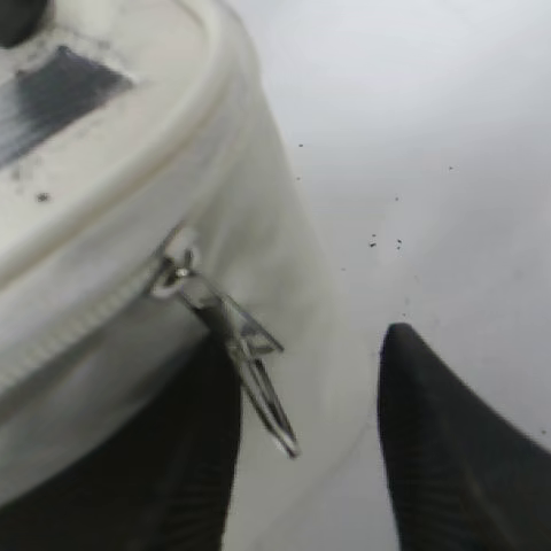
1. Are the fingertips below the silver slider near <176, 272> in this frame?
Yes.
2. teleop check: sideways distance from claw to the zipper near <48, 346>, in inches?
Estimate: 1.3 inches to the left.
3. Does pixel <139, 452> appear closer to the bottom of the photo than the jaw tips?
Yes.
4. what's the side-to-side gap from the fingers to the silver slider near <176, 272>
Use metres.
I'd say 0.020 metres to the left.
